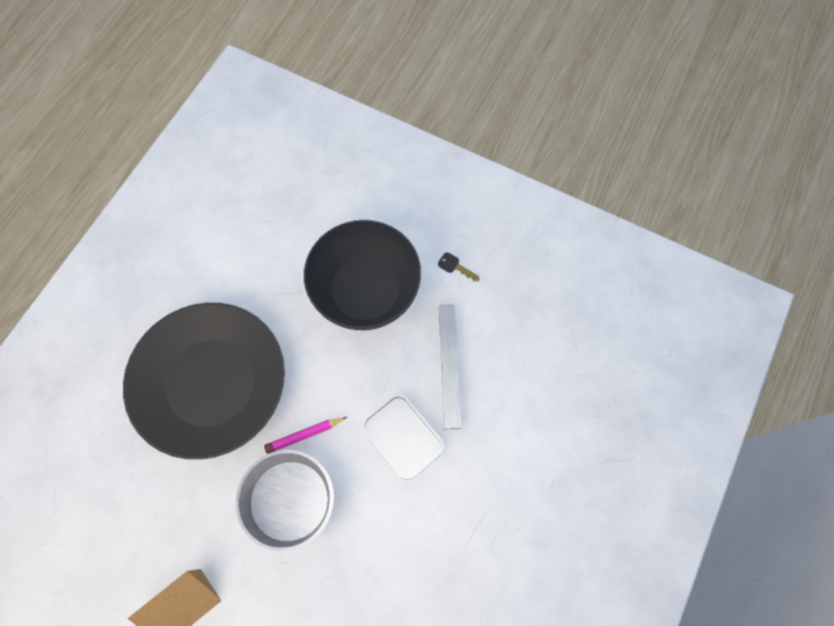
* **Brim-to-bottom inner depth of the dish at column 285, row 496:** 1.0 inches
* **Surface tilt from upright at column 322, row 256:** 26 deg
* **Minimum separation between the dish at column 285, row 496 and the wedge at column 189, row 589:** 2.2 inches
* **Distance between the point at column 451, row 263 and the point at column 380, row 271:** 3.1 inches
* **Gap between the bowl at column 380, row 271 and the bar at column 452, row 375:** 1.3 inches
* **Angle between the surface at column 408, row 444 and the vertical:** 90 deg
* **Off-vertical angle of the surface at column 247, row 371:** 89 deg
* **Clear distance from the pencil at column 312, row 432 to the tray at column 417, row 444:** 0.7 inches
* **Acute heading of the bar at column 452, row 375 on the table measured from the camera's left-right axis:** 88 deg
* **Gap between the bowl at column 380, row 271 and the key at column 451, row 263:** 1.6 inches
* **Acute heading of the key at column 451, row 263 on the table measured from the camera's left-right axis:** 33 deg
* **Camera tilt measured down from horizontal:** 71 deg
